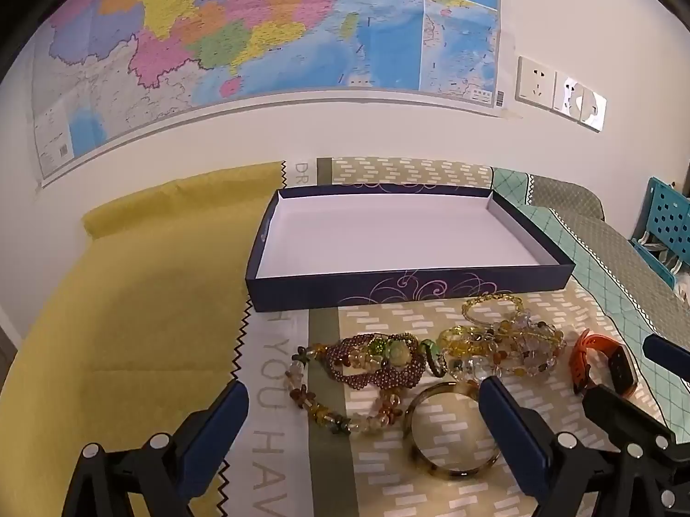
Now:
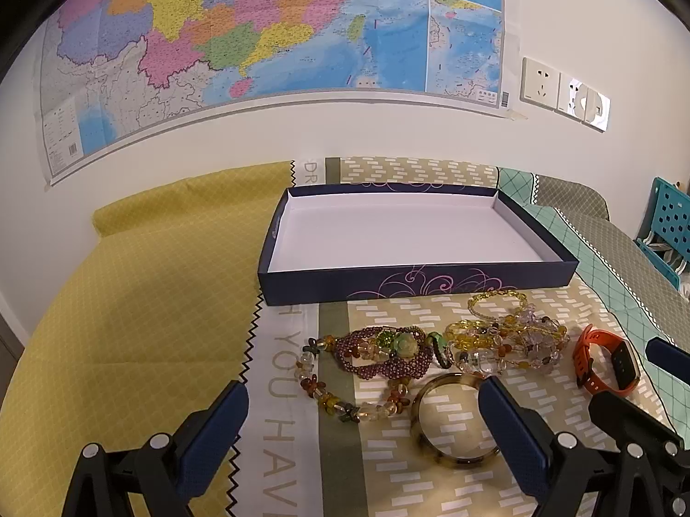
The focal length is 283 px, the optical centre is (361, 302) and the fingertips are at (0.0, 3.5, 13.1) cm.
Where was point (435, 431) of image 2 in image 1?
[428, 442]
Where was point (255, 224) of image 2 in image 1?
[244, 227]
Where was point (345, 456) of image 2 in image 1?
[337, 469]
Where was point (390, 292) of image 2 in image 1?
[382, 297]
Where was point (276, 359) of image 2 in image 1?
[264, 368]
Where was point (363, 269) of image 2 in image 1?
[353, 274]
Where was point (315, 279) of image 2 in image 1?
[305, 285]
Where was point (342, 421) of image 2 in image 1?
[333, 433]
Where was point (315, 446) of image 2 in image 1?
[306, 458]
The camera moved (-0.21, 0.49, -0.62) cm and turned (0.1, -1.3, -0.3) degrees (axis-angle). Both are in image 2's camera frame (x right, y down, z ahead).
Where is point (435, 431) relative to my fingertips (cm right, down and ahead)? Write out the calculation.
Same point in image 1: (428, 442)
Lens distortion: too large to triangulate
Depth by eye ≈ 14.8 cm
Right of the camera ≈ 4.2 cm
Down from the camera ≈ 7.4 cm
From the fingertips = (right, down, depth) - fingertips = (4.2, 7.4, 14.8) - (0.0, 3.5, 13.1) = (4.2, 3.9, 1.7) cm
Between the fingers? no
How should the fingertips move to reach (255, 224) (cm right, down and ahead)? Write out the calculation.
Same point in image 1: (244, 227)
Lens distortion: small
With the camera's turn undone = (244, 227) rotated by (-0.1, 1.3, 0.3) degrees = (252, 228)
Shift in y = 228 - 224 = 4 px, too small to triangulate
Depth by eye ≈ 32.4 cm
Right of the camera ≈ -13.2 cm
Down from the camera ≈ -9.7 cm
From the fingertips = (right, down, depth) - fingertips = (-13.2, -9.7, 32.4) - (0.0, 3.5, 13.1) = (-13.2, -13.2, 19.3) cm
Between the fingers? no
